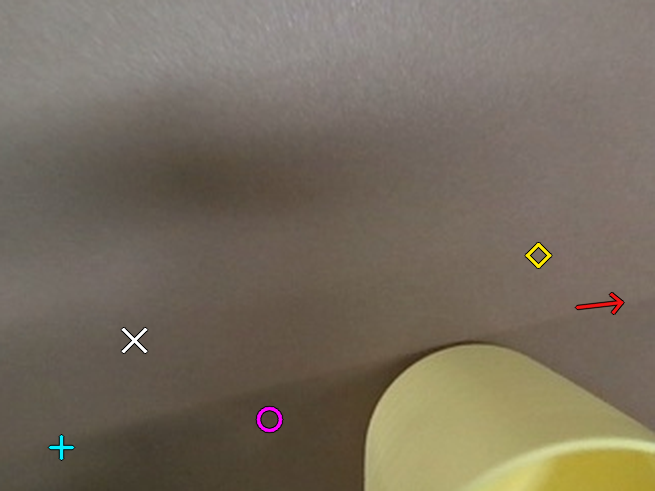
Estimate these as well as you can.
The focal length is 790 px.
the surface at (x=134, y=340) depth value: 20 centimetres
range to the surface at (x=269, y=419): 21 centimetres
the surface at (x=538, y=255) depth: 21 centimetres
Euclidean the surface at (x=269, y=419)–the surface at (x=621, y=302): 10 centimetres
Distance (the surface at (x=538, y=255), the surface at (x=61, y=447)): 13 centimetres
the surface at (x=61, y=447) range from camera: 21 centimetres
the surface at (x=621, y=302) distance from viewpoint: 21 centimetres
